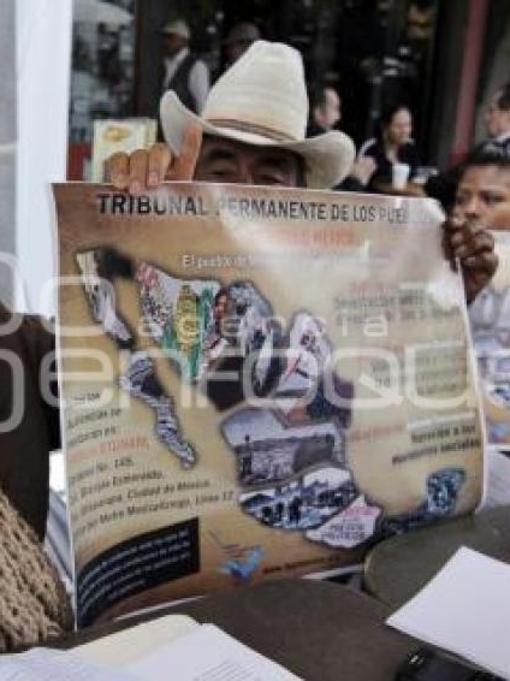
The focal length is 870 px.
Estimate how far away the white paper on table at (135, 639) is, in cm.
116.3
